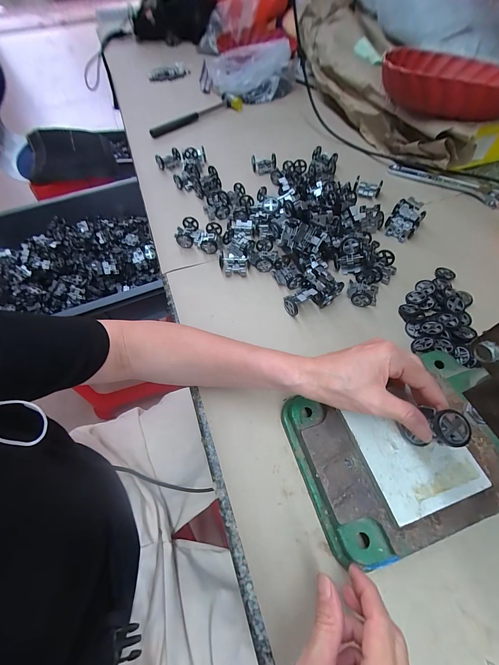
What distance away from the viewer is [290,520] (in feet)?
0.904

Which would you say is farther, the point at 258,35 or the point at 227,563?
the point at 258,35

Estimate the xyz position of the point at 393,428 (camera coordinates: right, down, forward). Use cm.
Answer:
(13.9, 9.2, 26.8)

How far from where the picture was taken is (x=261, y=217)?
46.8cm

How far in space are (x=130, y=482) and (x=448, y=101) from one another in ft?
2.362

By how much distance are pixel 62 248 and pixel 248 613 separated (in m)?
0.801

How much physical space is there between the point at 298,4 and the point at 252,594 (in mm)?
1339

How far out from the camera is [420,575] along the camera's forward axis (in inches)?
9.98

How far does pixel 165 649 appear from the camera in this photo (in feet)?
1.059

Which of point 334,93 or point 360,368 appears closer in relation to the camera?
point 360,368

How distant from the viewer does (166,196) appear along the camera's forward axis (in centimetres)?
65.0

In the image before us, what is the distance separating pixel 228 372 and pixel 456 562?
0.272 meters

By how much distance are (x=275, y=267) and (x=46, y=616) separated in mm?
476

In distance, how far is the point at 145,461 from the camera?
42.7 cm

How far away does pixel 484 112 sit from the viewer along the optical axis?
0.439 metres

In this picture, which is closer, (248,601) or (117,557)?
(248,601)

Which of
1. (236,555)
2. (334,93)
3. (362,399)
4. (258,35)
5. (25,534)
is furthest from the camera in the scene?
(258,35)

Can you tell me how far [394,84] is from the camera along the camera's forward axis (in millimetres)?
471

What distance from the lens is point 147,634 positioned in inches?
12.79

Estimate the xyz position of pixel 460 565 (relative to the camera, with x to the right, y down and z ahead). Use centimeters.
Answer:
(19.2, 21.3, 25.4)

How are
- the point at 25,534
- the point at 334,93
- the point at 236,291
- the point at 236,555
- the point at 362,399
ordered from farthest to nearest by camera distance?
the point at 334,93
the point at 236,291
the point at 25,534
the point at 236,555
the point at 362,399

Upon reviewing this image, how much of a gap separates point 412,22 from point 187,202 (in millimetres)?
698

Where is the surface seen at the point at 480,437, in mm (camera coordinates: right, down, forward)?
(226, 102, 272)
